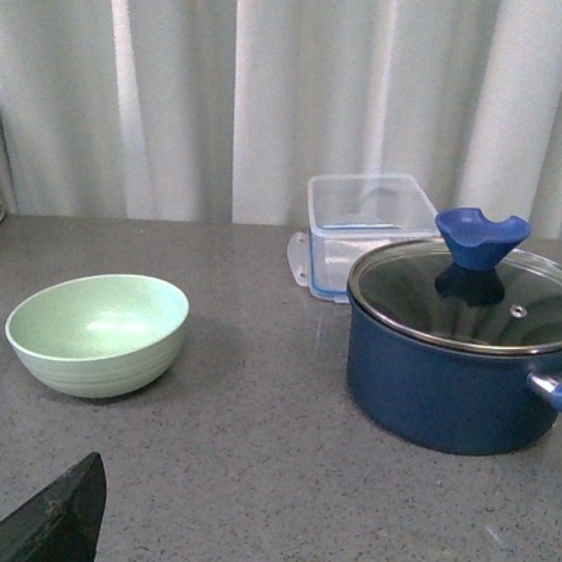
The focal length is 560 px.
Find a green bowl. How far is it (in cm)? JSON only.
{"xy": [97, 335], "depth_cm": 48.3}
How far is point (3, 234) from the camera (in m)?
0.73
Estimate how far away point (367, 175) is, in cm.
72.3
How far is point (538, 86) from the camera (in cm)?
63.6
